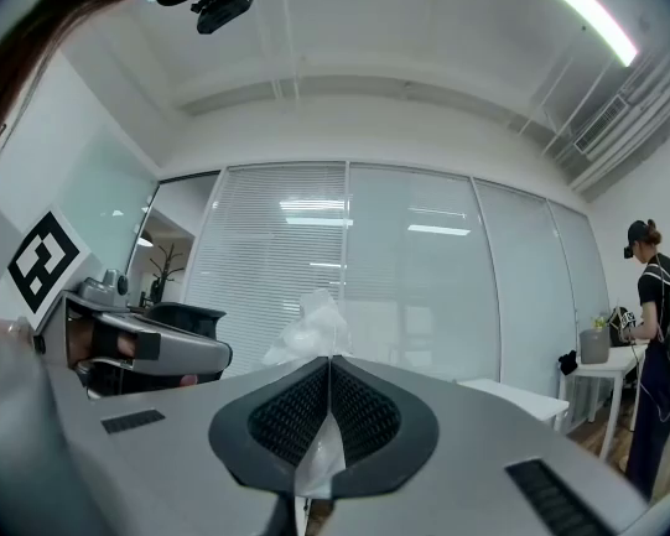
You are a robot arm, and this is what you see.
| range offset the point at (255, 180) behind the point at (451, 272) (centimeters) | 23.8 |
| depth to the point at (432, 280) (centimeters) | 106.1 |
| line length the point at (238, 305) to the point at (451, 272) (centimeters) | 132.7 |
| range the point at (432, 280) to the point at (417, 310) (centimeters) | 20.9 |
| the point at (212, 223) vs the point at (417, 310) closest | point at (417, 310) |
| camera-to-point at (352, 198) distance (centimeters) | 123.7 |
